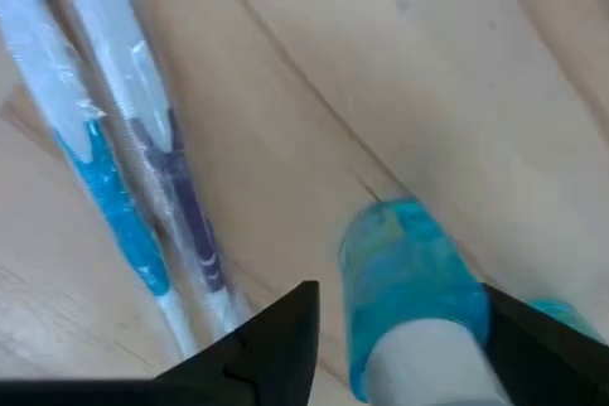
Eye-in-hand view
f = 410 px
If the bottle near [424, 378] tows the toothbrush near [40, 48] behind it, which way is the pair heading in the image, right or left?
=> Right.
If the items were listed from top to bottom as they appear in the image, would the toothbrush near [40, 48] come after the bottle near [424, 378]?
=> No.
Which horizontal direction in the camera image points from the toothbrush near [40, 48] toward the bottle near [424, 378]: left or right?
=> Right.
